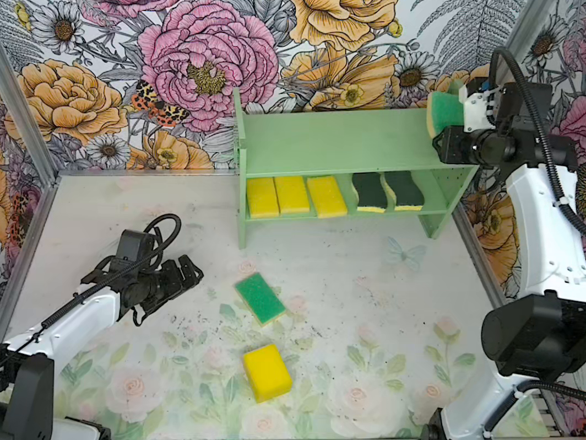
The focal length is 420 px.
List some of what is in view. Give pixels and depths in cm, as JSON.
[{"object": "yellow sponge lying alone", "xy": [269, 377], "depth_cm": 83.3}]
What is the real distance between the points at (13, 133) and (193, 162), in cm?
48.8
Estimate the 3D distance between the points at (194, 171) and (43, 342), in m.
0.862
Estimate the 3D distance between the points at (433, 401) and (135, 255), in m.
0.656
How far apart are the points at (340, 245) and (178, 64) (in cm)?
61.2
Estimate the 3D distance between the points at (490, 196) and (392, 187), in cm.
29.9
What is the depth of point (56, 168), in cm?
127.5
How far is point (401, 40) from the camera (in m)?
0.982
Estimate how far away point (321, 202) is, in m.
0.977
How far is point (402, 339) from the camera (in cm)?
92.5
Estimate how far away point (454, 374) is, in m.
0.867
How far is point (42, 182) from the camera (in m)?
1.258
